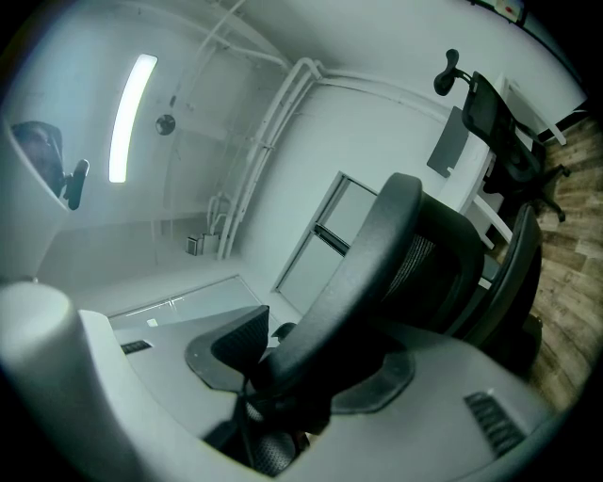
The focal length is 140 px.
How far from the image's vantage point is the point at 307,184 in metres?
1.715

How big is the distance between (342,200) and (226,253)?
213.4cm

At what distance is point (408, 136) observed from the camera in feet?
3.401

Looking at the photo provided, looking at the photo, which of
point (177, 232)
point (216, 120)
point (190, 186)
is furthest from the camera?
point (177, 232)

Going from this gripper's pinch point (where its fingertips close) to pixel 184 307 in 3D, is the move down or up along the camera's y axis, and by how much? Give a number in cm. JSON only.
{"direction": "down", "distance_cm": 85.3}

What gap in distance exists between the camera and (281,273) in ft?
7.150

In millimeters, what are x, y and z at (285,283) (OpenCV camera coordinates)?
(-261, 740, 2308)

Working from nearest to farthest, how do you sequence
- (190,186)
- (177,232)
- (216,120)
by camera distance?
1. (216,120)
2. (190,186)
3. (177,232)

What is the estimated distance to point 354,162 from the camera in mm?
1375

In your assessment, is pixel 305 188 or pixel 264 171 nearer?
pixel 305 188

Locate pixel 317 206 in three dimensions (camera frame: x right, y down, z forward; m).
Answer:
(0.186, -0.397, 1.689)

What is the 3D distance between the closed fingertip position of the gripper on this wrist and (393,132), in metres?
1.790

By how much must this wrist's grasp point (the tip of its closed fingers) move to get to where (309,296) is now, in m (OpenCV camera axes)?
(0.127, 0.811, 1.980)

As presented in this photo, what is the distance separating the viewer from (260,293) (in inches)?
88.76

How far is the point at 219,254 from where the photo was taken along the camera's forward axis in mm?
2297

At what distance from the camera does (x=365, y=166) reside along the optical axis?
1.325 metres

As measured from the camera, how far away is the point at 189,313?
1468mm

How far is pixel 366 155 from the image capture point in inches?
51.15

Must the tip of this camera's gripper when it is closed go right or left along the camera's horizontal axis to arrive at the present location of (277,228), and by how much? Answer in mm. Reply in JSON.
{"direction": "left", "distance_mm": 348}

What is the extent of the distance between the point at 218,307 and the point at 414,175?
2.828m

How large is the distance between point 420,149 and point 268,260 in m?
2.416

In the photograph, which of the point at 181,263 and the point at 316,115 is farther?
the point at 181,263

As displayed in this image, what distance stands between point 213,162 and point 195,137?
18.72 inches

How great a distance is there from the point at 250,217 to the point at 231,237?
468mm

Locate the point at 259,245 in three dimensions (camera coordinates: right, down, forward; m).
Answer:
(-0.702, 0.096, 2.327)

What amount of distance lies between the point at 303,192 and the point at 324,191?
287mm

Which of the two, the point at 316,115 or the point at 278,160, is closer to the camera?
the point at 316,115
